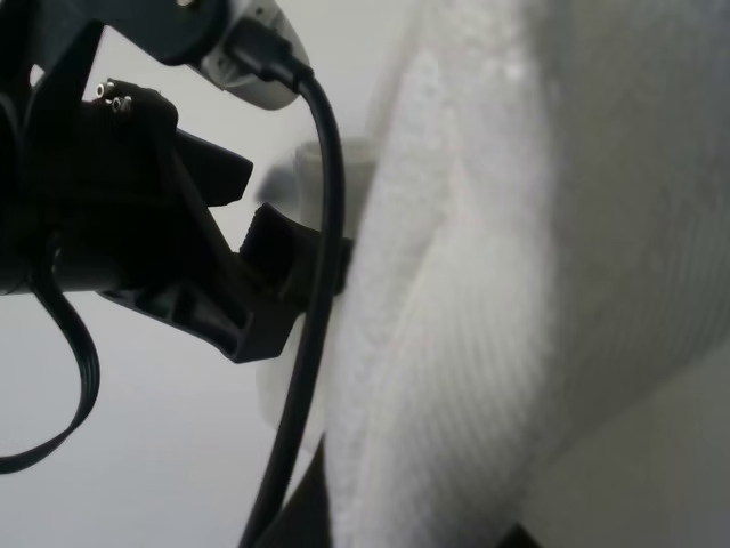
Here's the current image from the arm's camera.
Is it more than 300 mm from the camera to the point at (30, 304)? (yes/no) Yes
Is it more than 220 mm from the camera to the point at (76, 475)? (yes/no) Yes
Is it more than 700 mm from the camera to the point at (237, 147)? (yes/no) No
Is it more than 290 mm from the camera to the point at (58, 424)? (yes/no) Yes
